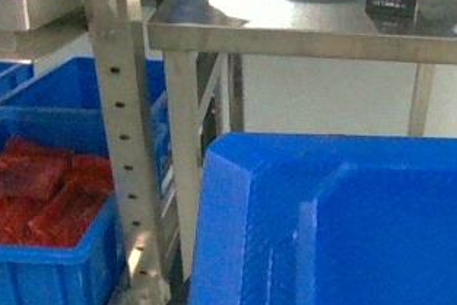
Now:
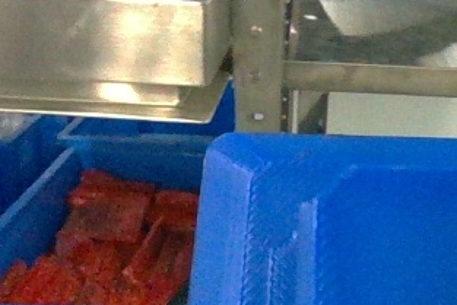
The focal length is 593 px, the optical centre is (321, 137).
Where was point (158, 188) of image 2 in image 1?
[75, 154]
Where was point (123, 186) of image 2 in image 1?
[43, 151]
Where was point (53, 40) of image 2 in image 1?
out of view
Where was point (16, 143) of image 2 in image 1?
out of view
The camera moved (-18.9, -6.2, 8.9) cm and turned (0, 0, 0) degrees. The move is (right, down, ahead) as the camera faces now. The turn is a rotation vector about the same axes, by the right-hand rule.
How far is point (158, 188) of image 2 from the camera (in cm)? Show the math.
In image 1: (75, 154)
Lens distortion: small
With the camera's turn undone = (75, 154) rotated by (0, 0, 0) degrees = (75, 154)
Shift in x = 75 - 158 = -83 px
Pixels from centre = 75 - 321 = -246 px
Depth = (focal length · move right - pixels from centre · move ahead) / shift = (593 · (-18.9) - (-246) · 8.9) / (-83) = (-11207.7 - (-2189.4)) / (-83) = -9018.3 / (-83) = 108.7 cm
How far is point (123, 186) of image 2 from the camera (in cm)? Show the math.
In image 1: (43, 151)
Lens distortion: small
With the camera's turn undone = (43, 151) rotated by (0, 0, 0) degrees = (43, 151)
Shift in x = 43 - 123 = -80 px
Pixels from centre = 43 - 321 = -278 px
Depth = (focal length · move right - pixels from centre · move ahead) / shift = (593 · (-18.9) - (-278) · 8.9) / (-80) = (-11207.7 - (-2474.2)) / (-80) = -8733.5 / (-80) = 109.2 cm
